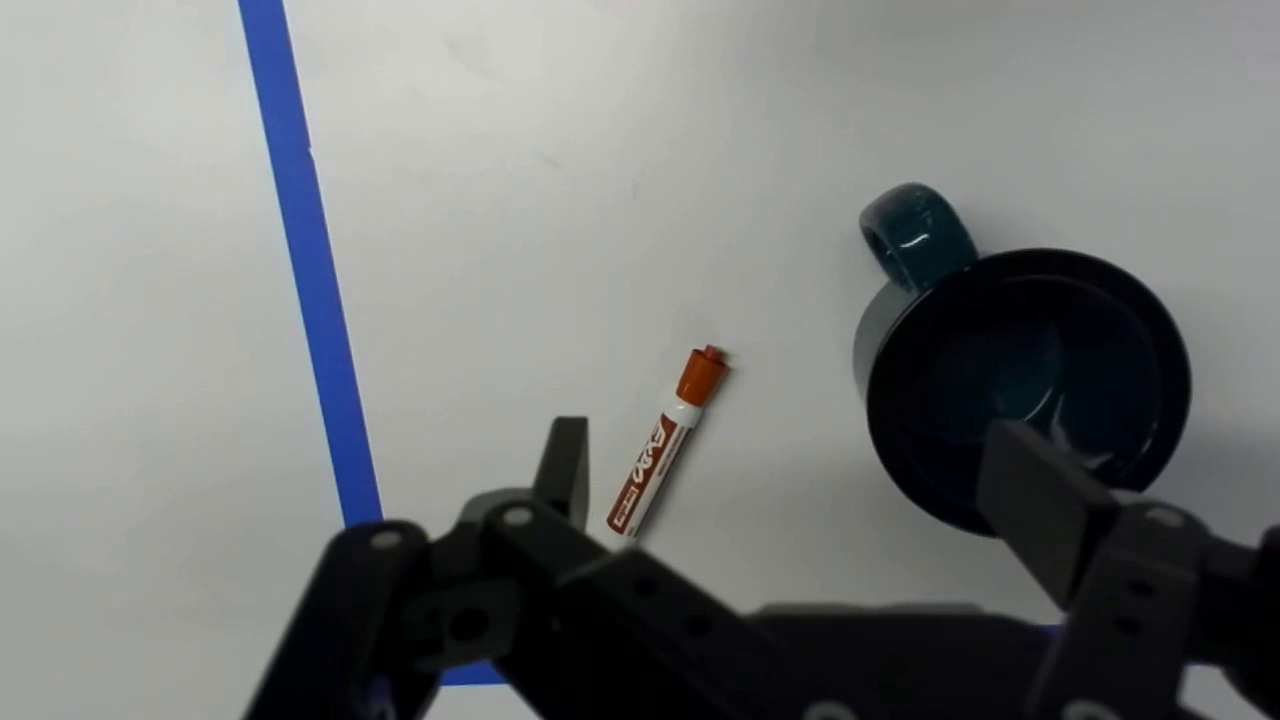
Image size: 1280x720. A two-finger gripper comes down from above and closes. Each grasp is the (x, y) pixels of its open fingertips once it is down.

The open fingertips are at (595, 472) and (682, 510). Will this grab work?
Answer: Yes

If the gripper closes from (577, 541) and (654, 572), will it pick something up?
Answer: No

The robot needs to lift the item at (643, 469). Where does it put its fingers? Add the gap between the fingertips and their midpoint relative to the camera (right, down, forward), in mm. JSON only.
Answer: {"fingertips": [[634, 420], [700, 456]], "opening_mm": 37, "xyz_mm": [11, 38, 366]}

